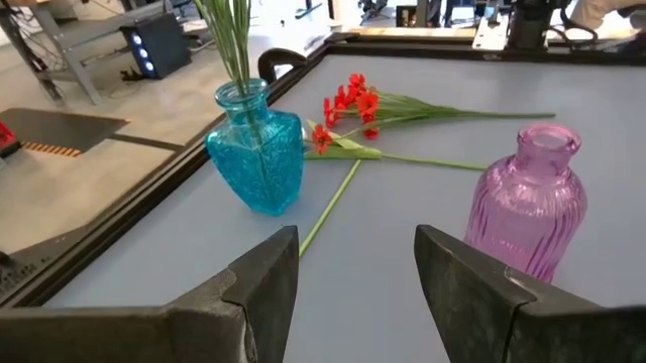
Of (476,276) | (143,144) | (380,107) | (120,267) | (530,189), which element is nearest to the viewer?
(476,276)

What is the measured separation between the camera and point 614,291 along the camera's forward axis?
0.240 m

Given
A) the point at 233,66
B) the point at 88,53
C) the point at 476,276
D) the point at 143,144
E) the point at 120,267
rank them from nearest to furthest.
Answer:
1. the point at 476,276
2. the point at 233,66
3. the point at 120,267
4. the point at 143,144
5. the point at 88,53

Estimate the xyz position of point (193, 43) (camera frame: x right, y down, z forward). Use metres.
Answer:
(-1.445, -1.535, 3.532)

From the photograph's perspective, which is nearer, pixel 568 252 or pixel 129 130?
pixel 568 252

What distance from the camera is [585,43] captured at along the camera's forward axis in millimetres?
526

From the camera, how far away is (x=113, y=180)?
73.71 inches

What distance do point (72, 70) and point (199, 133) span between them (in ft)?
4.489

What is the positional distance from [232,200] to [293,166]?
0.099 m

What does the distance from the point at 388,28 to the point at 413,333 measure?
0.684m

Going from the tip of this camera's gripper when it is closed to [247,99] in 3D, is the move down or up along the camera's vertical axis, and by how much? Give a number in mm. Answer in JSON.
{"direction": "up", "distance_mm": 88}

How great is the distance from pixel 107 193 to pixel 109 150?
502 millimetres

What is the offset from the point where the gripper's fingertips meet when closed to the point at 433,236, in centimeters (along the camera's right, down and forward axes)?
(2.1, -0.4, -1.6)

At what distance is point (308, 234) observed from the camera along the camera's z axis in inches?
12.53

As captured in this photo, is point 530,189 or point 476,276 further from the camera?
point 530,189

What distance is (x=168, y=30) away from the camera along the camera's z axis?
296.4cm

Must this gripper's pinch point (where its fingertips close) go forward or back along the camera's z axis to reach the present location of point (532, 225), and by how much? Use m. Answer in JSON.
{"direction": "forward", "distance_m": 0.082}

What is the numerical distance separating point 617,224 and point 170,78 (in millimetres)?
3402

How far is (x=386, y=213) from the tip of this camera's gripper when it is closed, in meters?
0.224

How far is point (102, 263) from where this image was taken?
32.0 centimetres

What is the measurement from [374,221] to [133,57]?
3405 millimetres

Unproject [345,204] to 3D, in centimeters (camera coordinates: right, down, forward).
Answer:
(2.1, 2.0, 34.4)

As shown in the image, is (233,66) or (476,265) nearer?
(476,265)

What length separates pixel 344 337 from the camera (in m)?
0.240

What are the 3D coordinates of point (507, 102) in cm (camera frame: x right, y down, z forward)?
(25.6, -11.7, 45.9)

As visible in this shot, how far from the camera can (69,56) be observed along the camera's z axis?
99.19 inches

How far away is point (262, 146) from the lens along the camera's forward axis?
277mm
